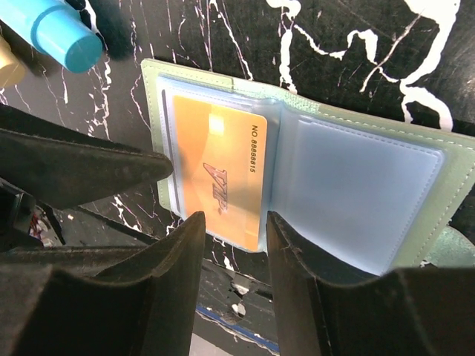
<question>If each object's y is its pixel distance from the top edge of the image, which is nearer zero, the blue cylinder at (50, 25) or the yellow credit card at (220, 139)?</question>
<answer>the blue cylinder</answer>
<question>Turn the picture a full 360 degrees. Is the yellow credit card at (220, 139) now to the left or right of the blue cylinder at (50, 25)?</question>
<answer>right</answer>
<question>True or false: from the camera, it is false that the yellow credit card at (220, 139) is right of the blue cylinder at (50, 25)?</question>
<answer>false</answer>
